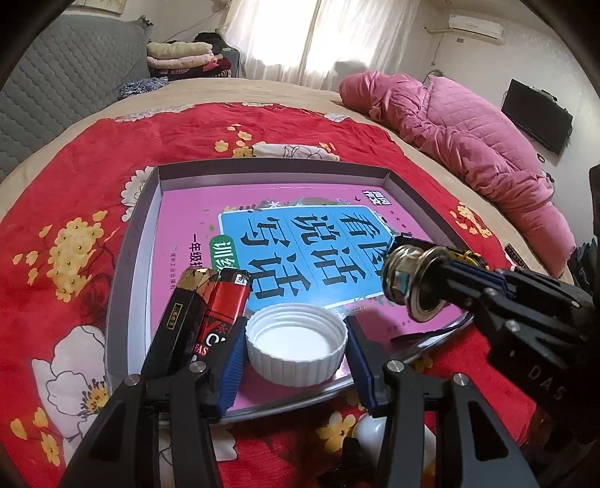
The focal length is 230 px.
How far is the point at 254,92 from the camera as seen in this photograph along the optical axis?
0.780 meters

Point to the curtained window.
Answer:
[315, 38]

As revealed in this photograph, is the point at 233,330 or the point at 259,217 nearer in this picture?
the point at 233,330

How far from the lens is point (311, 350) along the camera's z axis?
0.105 metres

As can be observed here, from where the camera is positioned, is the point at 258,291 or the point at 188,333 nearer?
the point at 188,333

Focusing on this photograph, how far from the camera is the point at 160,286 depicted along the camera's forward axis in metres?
0.137

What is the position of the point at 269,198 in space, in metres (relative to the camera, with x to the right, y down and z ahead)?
(-0.029, -0.067, 0.230)

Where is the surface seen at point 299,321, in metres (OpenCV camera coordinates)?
(0.001, 0.031, 0.120)

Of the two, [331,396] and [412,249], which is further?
[412,249]

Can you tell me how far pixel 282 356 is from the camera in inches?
3.92

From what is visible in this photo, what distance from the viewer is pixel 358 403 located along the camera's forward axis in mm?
121

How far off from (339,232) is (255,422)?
17.1 cm

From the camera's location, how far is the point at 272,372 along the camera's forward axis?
0.090 meters

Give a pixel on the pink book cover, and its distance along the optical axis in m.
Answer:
[195,225], 0.182 m

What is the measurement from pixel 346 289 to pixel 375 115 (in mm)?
889

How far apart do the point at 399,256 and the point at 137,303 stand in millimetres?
160

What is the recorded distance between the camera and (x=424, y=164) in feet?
1.778

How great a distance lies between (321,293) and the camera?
0.161 meters

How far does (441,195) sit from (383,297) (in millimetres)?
348
